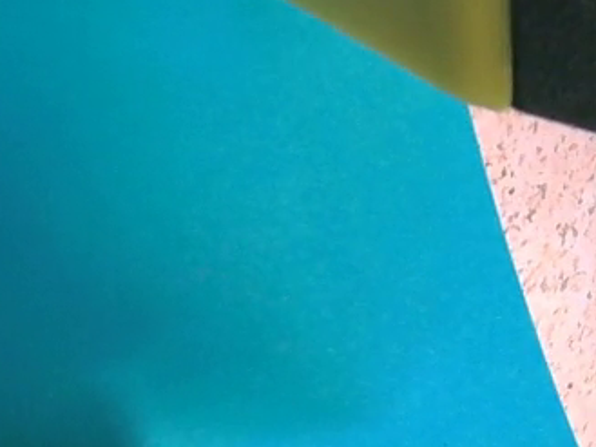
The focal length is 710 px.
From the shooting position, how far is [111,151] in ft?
0.25

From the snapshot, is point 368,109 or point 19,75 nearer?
point 19,75

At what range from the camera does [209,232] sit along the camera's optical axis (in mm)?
87

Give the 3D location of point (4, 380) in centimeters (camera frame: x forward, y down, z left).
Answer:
(7.5, 1.7, 3.2)

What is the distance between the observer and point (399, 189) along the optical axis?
107 mm

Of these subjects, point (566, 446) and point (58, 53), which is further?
point (566, 446)

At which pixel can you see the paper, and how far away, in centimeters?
[163,247], 8.4 centimeters

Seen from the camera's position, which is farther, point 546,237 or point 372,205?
point 546,237

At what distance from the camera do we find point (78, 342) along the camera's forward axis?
0.08 meters

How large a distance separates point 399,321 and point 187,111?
0.169 feet

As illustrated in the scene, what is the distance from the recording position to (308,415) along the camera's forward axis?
10.6 centimetres

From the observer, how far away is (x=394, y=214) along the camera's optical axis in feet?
0.35

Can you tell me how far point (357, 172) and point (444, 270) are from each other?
28 millimetres

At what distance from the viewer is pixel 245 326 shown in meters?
0.09

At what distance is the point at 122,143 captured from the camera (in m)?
0.08

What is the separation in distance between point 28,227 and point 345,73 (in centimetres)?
4.6

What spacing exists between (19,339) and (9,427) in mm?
11

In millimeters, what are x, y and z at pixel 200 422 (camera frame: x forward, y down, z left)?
(93, 27, 13)
